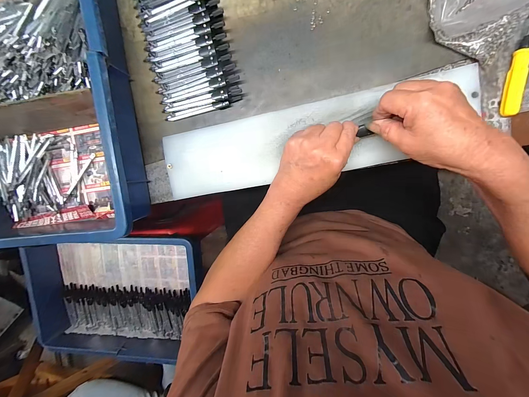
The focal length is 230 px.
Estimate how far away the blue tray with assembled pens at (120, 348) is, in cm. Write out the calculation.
Edges: (24, 248), (171, 363)
Physical span ≈ 44.6 cm
Apparent span = √((171 - 24)² + (363 - 248)²) = 187 px
Distance from the camera = focal length · physical span / apparent span = 230 · 44.6 / 187 = 54.9 cm
